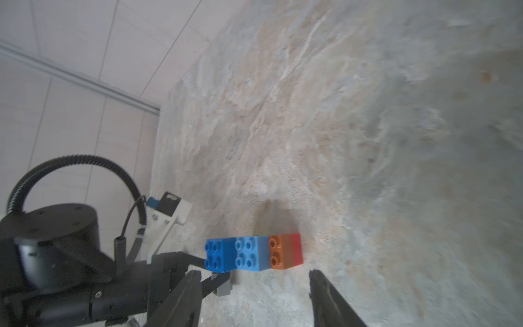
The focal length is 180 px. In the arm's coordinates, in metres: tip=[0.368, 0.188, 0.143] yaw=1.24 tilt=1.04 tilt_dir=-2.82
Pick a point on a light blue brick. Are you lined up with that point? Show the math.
Light blue brick: at (253, 252)
Going straight down, the gripper lands at: (349, 256)
Offset right in the image ≈ -0.073 m
Offset up in the image ≈ 0.001 m
Image right, in the arm's axes = (cos(yaw), sin(yaw)) = (cos(1.24), sin(1.24)) = (0.325, 0.946)
Image up, in the arm's axes = (-sin(yaw), cos(yaw)) = (-0.946, 0.325)
Move = offset right × image right + offset up × image up = -0.073 × (0.325, 0.946) + 0.001 × (-0.946, 0.325) = (-0.025, -0.069) m
New position = tip + move = (0.368, 0.188) + (-0.025, -0.069) = (0.343, 0.119) m
Distance to move = √((-0.025)² + (-0.069)²) = 0.073 m
Lined up (within 0.02 m)? 0.073 ≥ 0.02, so no
